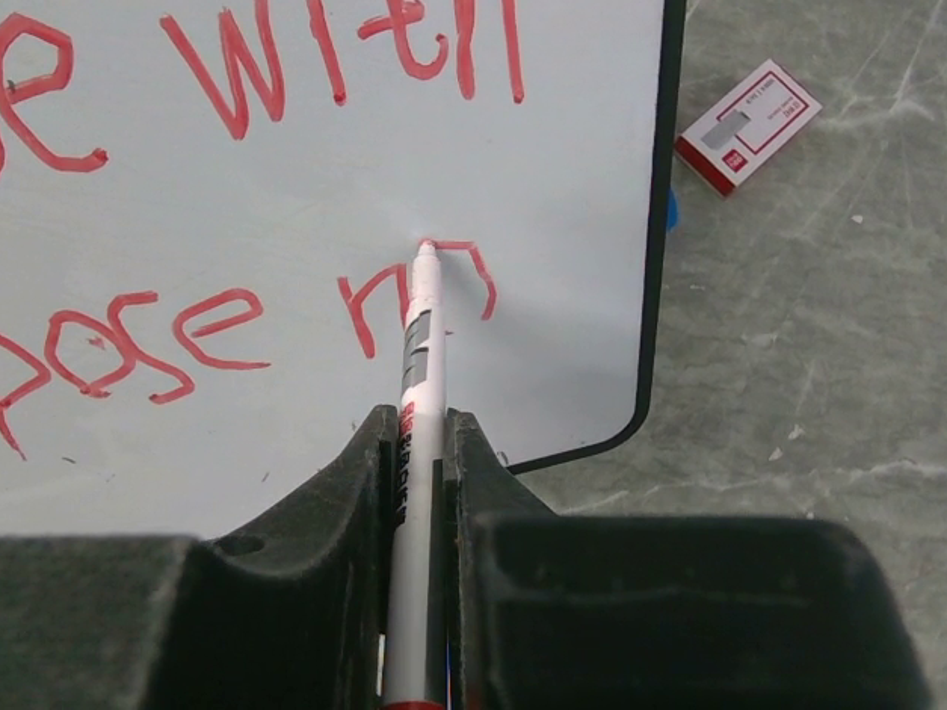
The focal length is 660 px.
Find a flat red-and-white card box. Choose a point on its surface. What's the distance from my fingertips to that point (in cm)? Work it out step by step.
Where the fingertips would meet: pixel (429, 427), depth ≈ 14.9 cm
Flat red-and-white card box: pixel (749, 124), depth ≈ 31.8 cm
Ahead = object depth - fingertip depth = 31.8 - 14.9 = 16.9 cm
Right of the fingertips ≈ 15.0 cm
Down from the fingertips ≈ -12.6 cm
Total distance = sqrt(ahead^2 + right^2 + down^2) = sqrt(16.9^2 + 15.0^2 + (-12.6)^2) = 25.9 cm
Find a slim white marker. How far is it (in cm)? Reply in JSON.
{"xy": [417, 340], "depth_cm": 15.9}
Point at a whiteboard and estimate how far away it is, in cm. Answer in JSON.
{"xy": [180, 183], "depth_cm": 16.4}
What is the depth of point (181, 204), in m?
0.168
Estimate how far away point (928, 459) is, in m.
0.298
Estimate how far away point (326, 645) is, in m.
0.064
